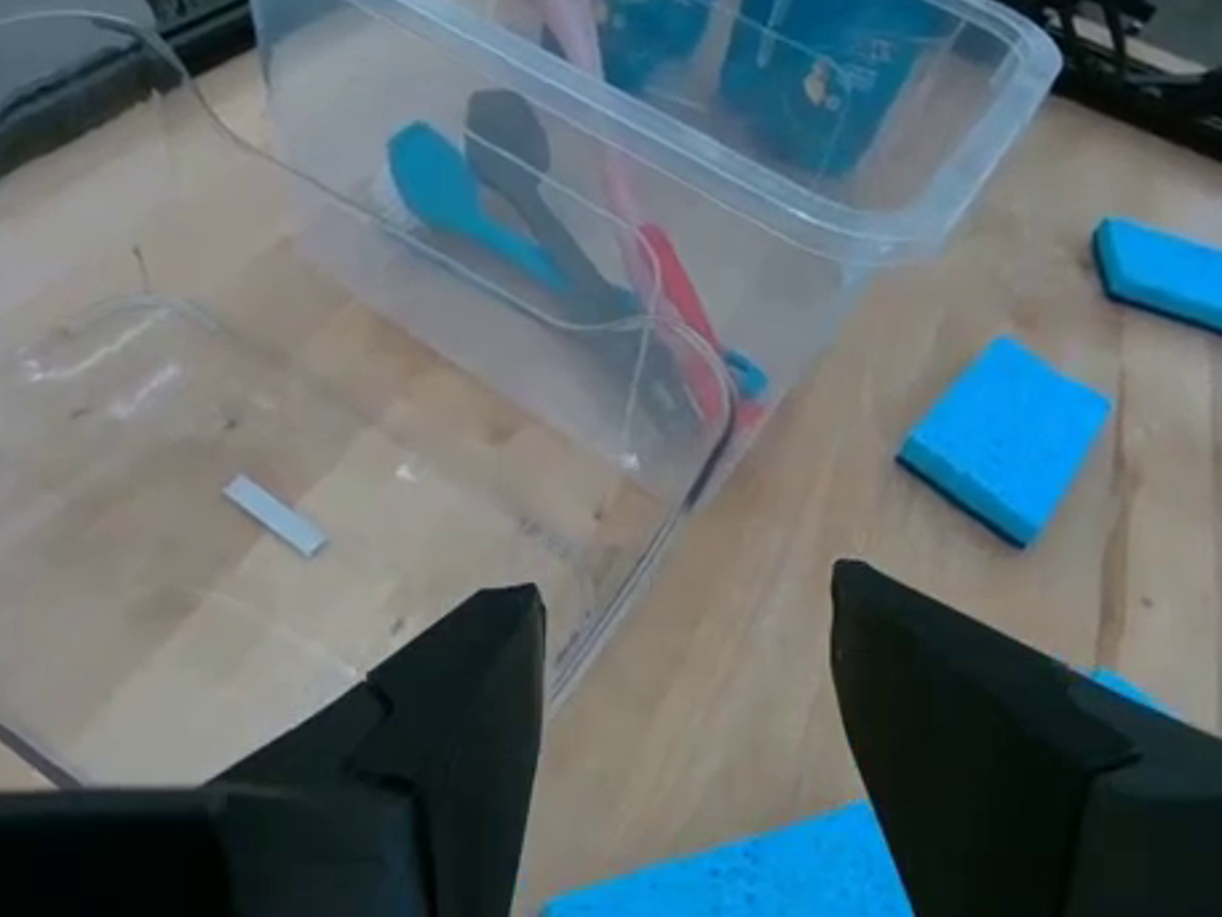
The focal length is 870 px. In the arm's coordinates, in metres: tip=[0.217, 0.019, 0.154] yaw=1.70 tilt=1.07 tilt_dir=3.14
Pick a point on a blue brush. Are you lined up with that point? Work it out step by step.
Blue brush: pixel (434, 177)
Going straight down, the gripper lands at: (494, 898)
Offset right in the picture ≈ -0.048 m
Offset up in the picture ≈ 0.191 m
Picture right, in the arm's axes = (cos(yaw), sin(yaw)) = (cos(1.70), sin(1.70)) = (-0.129, 0.992)
Picture up, in the arm's axes = (-sin(yaw), cos(yaw)) = (-0.992, -0.129)
Move = offset right × picture right + offset up × picture up = -0.048 × (-0.129, 0.992) + 0.191 × (-0.992, -0.129) = (-0.183, -0.072) m
Goal = tip + move = (0.217, 0.019) + (-0.183, -0.072) = (0.034, -0.053) m
Length of the move = √((-0.183)² + (-0.072)²) = 0.197 m
Lined up (within 0.02 m)? 0.197 ≥ 0.02, so no
